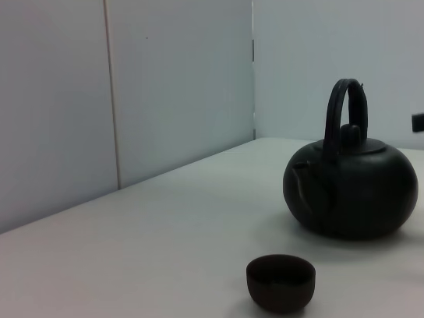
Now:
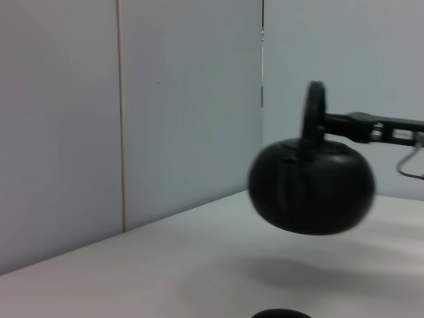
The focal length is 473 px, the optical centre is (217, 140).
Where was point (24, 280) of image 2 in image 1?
[23, 239]
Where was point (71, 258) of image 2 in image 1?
[68, 215]
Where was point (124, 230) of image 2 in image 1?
[119, 186]
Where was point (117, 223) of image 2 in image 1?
[112, 180]
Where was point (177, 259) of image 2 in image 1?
[174, 212]
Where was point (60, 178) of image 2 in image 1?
[52, 136]
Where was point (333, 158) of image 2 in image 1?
moved
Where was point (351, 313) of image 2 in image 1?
[348, 256]
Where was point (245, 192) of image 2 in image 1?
[239, 145]
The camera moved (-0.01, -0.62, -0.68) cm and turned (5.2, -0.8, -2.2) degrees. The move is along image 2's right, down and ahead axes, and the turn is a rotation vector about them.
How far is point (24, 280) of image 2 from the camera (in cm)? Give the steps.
Same point in image 1: (23, 239)
Lens distortion: small
Without the rotation = (23, 239) rotated by (-5.2, 0.8, 2.2) degrees = (22, 276)
Shift in y = 276 - 280 = -4 px, too small to triangulate
Estimated depth ≈ 51.3 cm
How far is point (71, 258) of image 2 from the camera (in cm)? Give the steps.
Same point in image 1: (68, 215)
Lens distortion: small
Without the rotation = (68, 215) rotated by (-5.2, 0.8, 2.2) degrees = (69, 254)
Shift in y = 254 - 258 = -4 px, too small to triangulate
Estimated depth ≈ 57.7 cm
